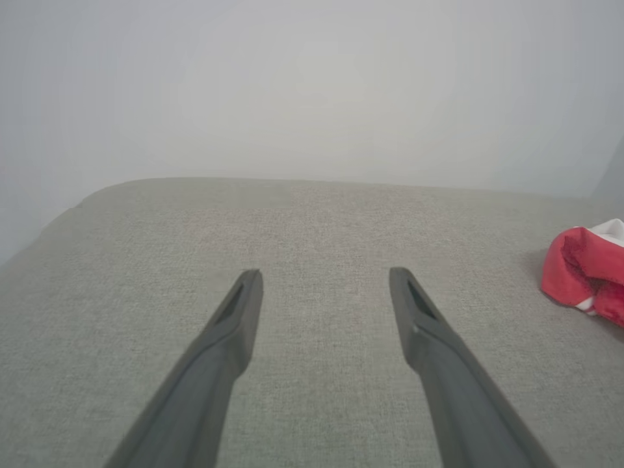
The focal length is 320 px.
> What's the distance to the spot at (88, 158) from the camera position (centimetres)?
62.5 centimetres.
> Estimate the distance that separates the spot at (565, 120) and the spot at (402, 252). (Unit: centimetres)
57.9 centimetres.
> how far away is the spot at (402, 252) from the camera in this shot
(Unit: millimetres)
304 millimetres.
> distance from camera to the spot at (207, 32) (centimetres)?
50.5 centimetres.
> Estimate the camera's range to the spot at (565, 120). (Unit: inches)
23.7 inches.
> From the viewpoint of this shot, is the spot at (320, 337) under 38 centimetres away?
Yep.
